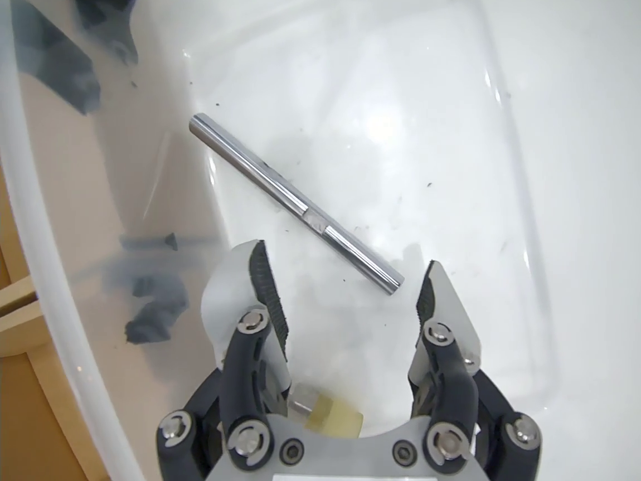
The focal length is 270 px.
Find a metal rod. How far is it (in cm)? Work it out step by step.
Position in the image: (296, 205)
Endpoints: (192, 117), (399, 288)
Size in the image = √((399 - 192)² + (288 - 117)²) = 268 px
Real size ≈ 16.1 cm
Distance = focal length · real size / size in the image = 270 · 16.1 / 268 = 16.2 cm
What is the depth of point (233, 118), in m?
0.157
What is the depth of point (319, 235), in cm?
15.9
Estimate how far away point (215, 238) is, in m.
0.159
